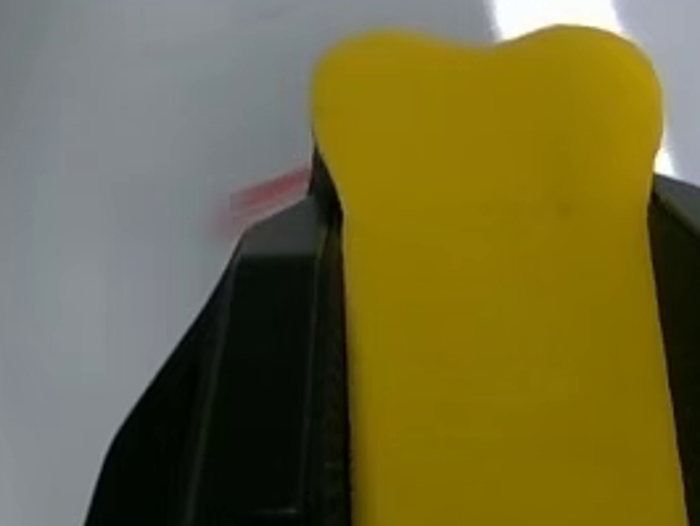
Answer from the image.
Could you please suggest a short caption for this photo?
Yellow object between black gripper jaws

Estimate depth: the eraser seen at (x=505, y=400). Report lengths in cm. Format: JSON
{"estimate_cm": 8.4}

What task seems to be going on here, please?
Possibly wiping a red mark off a whiteboard

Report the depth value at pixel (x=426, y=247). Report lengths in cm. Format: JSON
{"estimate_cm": 9.0}

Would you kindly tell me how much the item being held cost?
I'm sorry, but the photo doesn't show what it cost, so I can't tell.

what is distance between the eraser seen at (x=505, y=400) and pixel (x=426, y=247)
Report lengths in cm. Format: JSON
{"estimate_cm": 1.5}

